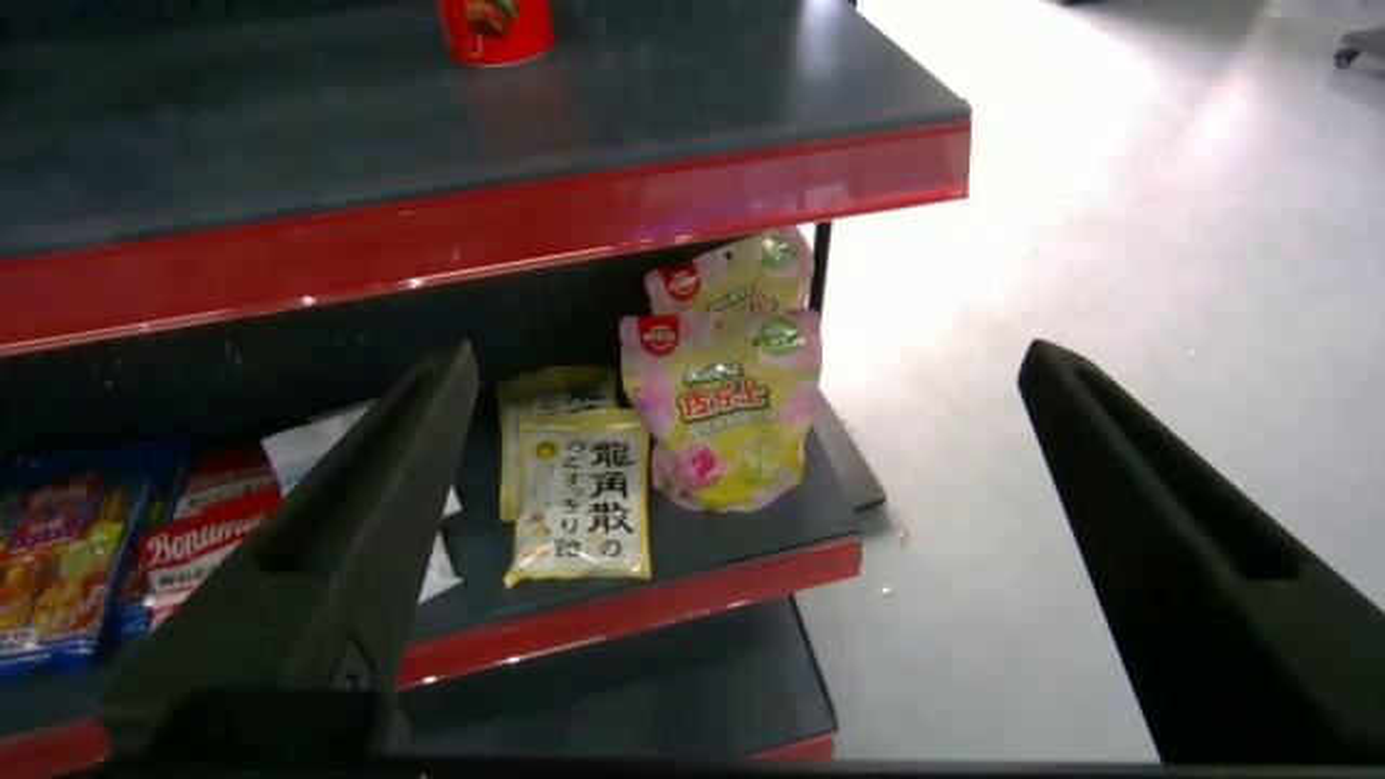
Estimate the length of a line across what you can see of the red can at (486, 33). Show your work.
Real span ≈ 6.2 cm
Endpoints: (446, 33), (552, 33)
Span in pixels = 552 − 446 = 106 px
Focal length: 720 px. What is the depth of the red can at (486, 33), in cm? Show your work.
Depth = focal length × real span ÷ span in pixels = 720 × 6.2 ÷ 106 = 42.1 cm
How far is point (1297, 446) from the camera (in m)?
1.485
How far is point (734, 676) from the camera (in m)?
1.006
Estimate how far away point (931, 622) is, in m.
1.228
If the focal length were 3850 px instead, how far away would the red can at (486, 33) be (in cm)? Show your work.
Depth = focal length × real span ÷ span in pixels = 3850 × 6.2 ÷ 106 = 225.2 cm
